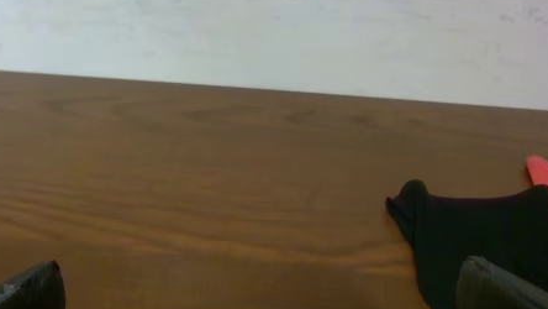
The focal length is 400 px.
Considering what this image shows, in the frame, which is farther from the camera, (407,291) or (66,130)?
(66,130)

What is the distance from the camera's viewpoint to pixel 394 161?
0.46 m

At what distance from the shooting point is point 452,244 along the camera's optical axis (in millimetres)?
349

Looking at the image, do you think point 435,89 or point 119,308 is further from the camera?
point 435,89

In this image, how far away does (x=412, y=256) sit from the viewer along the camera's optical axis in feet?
1.11

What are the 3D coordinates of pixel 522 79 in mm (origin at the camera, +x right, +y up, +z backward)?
(358, 108, -588)

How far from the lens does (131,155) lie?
0.44 meters

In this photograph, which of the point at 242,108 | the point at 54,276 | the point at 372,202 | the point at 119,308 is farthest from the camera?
the point at 242,108

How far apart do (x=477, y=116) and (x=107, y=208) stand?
0.50 meters

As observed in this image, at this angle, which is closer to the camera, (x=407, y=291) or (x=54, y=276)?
(x=54, y=276)

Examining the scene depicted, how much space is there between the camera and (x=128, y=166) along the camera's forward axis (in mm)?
419

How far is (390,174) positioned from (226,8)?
1.037 ft

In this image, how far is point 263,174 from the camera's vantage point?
0.42 metres

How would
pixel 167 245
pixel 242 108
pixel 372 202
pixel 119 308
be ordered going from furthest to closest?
pixel 242 108, pixel 372 202, pixel 167 245, pixel 119 308

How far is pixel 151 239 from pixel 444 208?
0.27m

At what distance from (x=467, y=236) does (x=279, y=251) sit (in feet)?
0.55

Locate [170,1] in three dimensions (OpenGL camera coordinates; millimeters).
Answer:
(-145, 214, -550)

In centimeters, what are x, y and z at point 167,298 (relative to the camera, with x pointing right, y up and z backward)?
(-7.7, -10.3, -28.5)

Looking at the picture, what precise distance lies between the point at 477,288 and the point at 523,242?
32.1cm

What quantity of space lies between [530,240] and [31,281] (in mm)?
395

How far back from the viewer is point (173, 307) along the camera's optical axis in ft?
0.92

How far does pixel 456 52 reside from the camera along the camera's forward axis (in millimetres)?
571

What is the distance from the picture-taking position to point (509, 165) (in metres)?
0.47
